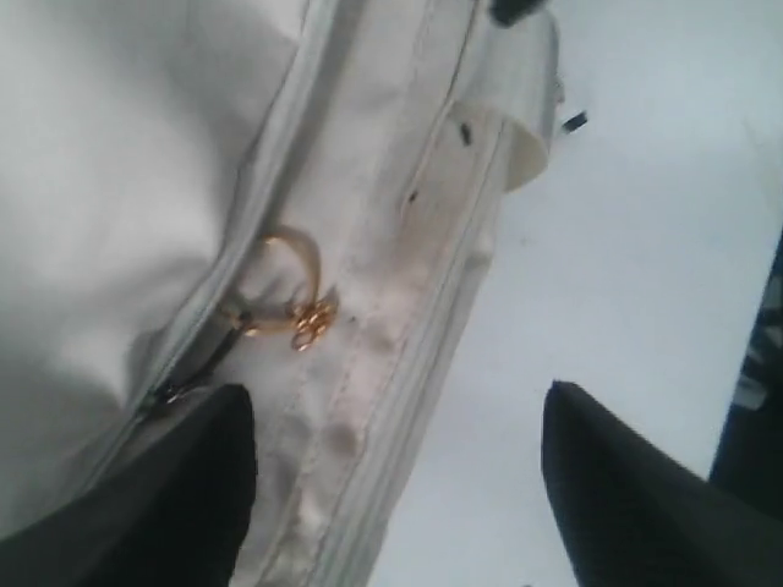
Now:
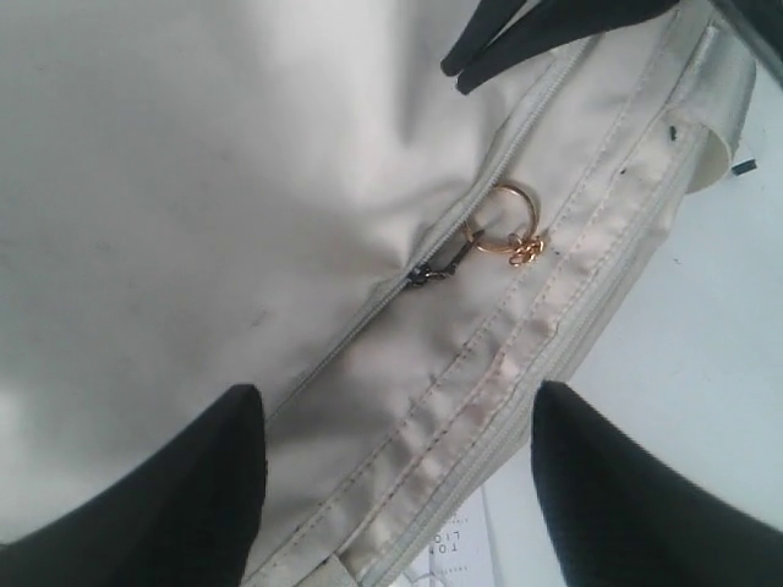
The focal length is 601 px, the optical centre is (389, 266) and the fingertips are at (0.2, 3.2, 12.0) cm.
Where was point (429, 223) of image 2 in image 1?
[155, 328]
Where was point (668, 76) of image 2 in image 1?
[445, 56]
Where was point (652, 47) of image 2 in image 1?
[420, 8]
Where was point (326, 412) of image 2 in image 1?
out of view
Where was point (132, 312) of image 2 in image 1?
out of view
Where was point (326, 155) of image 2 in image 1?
out of view
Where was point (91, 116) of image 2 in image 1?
out of view
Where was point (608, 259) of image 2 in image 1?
[416, 325]
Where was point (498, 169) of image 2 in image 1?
[253, 227]
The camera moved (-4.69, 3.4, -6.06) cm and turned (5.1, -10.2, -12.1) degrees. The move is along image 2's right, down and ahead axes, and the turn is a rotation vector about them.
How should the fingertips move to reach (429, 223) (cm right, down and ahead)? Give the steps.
In image 1: (155, 328)
Lens distortion: small
Without the rotation = (155, 328) rotated by (-5.1, 10.2, 12.1) degrees = (256, 340)
Shift in x = 256 - 429 = -173 px
Pixels from centre = 256 - 389 = -133 px
Depth = (focal length * move right - pixels from centre * move ahead) / shift = (601 * (-4.69) - (-133) * (-6.06)) / (-173) = (-2818.69 - 805.98) / (-173) = -3624.67 / (-173) = 21.0 cm
Right of the camera = (x - centre x) * depth / focal length = (429 - 389) * 21.0 / 601 = 1.4 cm
Down from the camera = (y - centre y) * depth / focal length = (223 - 266) * 21.0 / 601 = -1.5 cm
From the fingertips = (right, down, depth) - fingertips = (1.4, -1.5, 21.0) - (0.2, 3.2, 12.0) = (1.2, -4.7, 9.0) cm
Between the fingers? no
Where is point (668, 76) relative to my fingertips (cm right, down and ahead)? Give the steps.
In image 1: (445, 56)
Lens distortion: small
Without the rotation = (445, 56) rotated by (-5.1, 10.2, 12.1) degrees = (591, 135)
Shift in x = 591 - 668 = -77 px
Pixels from centre = 591 - 389 = 202 px
Depth = (focal length * move right - pixels from centre * move ahead) / shift = (601 * (-4.69) - 202 * (-6.06)) / (-77) = (-2818.69 - (-1224.12)) / (-77) = -1594.57 / (-77) = 20.7 cm
Right of the camera ≈ 9.5 cm
Down from the camera ≈ -6.5 cm
From the fingertips = (right, down, depth) - fingertips = (9.5, -6.5, 20.7) - (0.2, 3.2, 12.0) = (9.3, -9.7, 8.7) cm
Between the fingers? no
